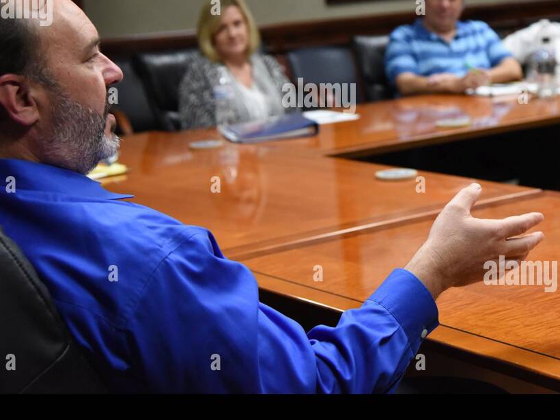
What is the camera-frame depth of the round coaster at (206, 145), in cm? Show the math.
Edges: (188, 145), (223, 143)
Real size across the view ≈ 11.9 cm
Size in the image = sqrt((223 - 188)^2 + (145 - 143)^2) = 35 px
Focal length ≈ 1010 px
Depth = focal length * real size / size in the image = 1010 * 11.9 / 35 = 343.4 cm
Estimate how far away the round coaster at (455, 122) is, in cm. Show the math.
Edges: (434, 124), (471, 120)
Real size across the view ≈ 12.5 cm
Size in the image = sqrt((471 - 434)^2 + (124 - 120)^2) = 37 px
Depth = focal length * real size / size in the image = 1010 * 12.5 / 37 = 341.2 cm
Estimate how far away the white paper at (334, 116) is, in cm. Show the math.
Edges: (304, 116), (359, 116)
Real size across the view ≈ 21.2 cm
Size in the image = 359 - 304 = 55 px
Depth = focal length * real size / size in the image = 1010 * 21.2 / 55 = 389.3 cm
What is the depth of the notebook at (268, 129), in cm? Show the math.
Edges: (221, 135), (317, 123)
Real size across the view ≈ 33.3 cm
Size in the image = sqrt((317 - 221)^2 + (135 - 123)^2) = 97 px
Depth = focal length * real size / size in the image = 1010 * 33.3 / 97 = 346.7 cm
